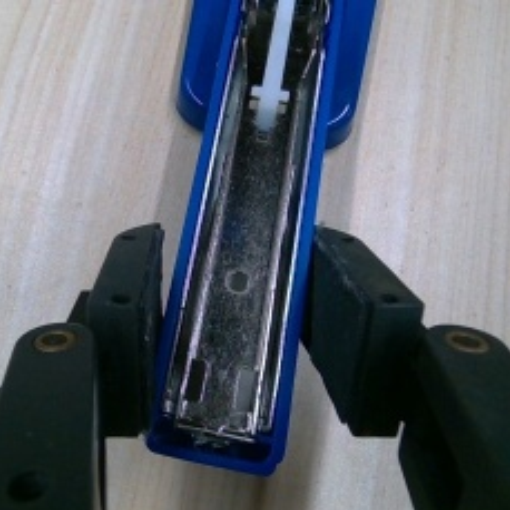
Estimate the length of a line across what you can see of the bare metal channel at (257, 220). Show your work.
Actual size ≈ 1.8 cm
Endpoints: (200, 210), (297, 227)
Apparent size = √((297 - 200)² + (227 - 210)²) = 98 px
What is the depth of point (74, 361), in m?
0.062
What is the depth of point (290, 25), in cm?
9.7
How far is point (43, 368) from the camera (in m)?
0.060
